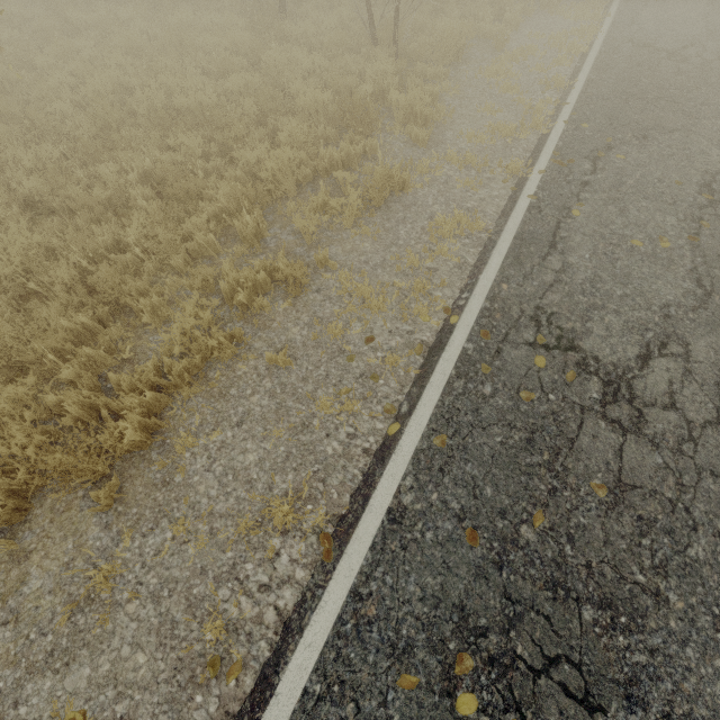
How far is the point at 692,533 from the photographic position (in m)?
3.00

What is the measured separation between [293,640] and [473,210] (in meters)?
5.79

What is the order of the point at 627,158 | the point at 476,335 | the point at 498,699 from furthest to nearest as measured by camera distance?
1. the point at 627,158
2. the point at 476,335
3. the point at 498,699

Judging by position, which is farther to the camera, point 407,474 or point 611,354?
point 611,354

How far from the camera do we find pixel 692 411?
3590mm

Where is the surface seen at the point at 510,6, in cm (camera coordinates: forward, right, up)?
(1012, 422, 994)

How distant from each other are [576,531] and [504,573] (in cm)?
73

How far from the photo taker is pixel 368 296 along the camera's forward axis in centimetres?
466

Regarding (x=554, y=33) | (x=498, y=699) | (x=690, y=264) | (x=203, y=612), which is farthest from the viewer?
(x=554, y=33)

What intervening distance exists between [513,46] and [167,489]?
12362 millimetres

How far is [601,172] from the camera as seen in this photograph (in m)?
5.88

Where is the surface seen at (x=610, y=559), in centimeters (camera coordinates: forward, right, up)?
(291, 202, -162)

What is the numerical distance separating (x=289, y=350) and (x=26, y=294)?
12.8 feet

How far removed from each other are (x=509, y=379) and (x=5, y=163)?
8479 mm

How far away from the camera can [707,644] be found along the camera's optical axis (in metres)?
2.61

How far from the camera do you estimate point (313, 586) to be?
2.94 m

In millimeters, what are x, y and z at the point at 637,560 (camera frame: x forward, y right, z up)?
(2902, 2236, -1619)

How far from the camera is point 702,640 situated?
2.62m

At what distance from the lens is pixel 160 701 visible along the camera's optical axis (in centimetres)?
263

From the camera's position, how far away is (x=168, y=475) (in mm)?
3486

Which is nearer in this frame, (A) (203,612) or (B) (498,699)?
(B) (498,699)

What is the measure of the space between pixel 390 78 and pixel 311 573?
8.69 metres
